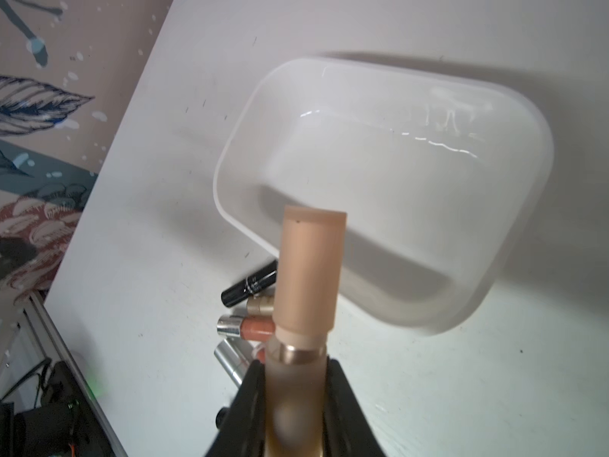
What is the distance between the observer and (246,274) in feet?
0.96

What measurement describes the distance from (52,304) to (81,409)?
0.23 metres

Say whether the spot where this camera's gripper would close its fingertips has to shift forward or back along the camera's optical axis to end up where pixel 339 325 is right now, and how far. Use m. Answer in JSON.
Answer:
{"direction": "forward", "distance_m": 0.144}

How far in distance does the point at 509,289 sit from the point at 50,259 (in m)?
0.77

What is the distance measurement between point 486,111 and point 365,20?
178 mm

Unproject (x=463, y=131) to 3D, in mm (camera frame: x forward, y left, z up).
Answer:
(227, -135, 77)

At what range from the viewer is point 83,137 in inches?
19.79

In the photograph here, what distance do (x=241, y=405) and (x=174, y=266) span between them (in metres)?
0.32

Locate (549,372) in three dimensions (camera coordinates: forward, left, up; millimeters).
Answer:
(179, -161, -88)

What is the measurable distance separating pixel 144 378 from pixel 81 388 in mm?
148

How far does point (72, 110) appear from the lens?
47.8 centimetres

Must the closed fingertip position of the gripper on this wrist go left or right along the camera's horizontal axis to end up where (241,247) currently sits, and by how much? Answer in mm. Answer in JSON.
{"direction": "left", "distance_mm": 72}

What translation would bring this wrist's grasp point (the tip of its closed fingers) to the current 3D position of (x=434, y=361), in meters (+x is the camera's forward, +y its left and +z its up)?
(0.110, -0.105, -0.046)

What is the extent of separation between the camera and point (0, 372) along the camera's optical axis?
49.4 centimetres

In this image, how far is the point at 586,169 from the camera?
0.19 meters

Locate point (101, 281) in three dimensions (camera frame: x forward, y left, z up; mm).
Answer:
(414, 343, -83)

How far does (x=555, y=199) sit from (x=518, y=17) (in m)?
0.15

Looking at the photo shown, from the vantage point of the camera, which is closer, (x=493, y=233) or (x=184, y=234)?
(x=493, y=233)

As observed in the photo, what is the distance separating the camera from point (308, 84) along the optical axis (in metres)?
0.28

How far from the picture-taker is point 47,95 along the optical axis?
0.44 meters

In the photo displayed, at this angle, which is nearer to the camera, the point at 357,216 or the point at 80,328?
the point at 357,216

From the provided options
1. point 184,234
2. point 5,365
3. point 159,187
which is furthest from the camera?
point 5,365

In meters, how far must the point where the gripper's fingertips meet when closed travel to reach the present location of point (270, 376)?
0.02

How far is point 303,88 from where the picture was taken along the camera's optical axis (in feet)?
0.93

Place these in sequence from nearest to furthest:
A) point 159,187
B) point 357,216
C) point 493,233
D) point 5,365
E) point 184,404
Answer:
point 493,233
point 357,216
point 184,404
point 159,187
point 5,365

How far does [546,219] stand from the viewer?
7.69 inches

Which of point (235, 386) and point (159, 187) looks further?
point (159, 187)
